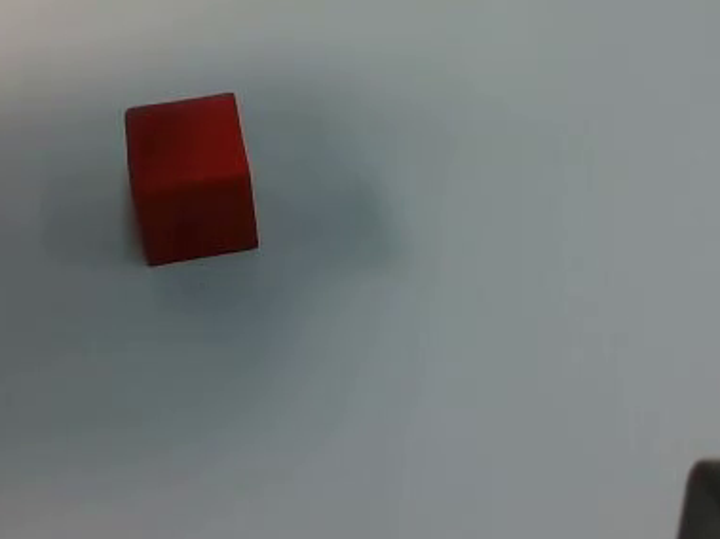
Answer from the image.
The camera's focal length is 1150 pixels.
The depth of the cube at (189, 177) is 0.462 metres.
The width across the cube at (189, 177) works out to 0.048 metres.
